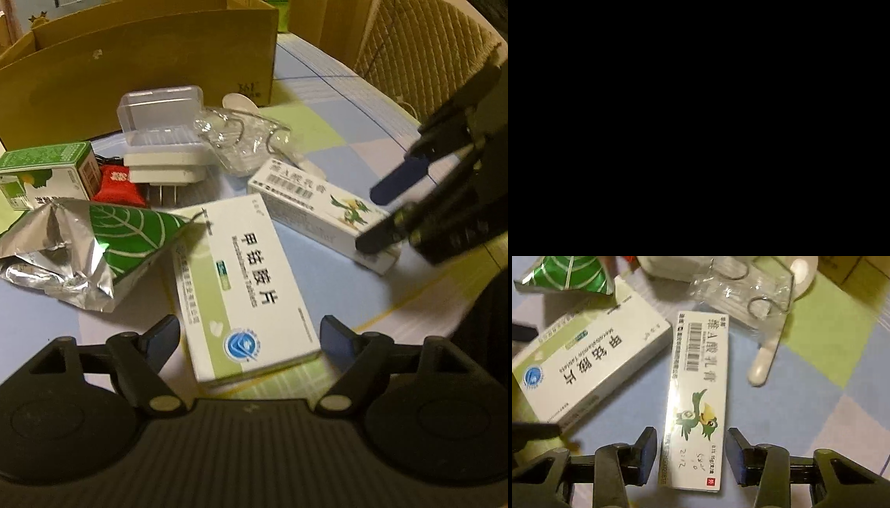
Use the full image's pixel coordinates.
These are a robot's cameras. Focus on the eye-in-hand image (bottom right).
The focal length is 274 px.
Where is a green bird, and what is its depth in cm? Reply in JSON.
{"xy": [697, 397], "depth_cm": 17.8}
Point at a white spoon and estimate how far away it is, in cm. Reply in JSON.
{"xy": [797, 266], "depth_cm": 23.7}
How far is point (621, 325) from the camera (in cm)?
19.9
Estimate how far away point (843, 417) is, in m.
0.198
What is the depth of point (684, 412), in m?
0.176
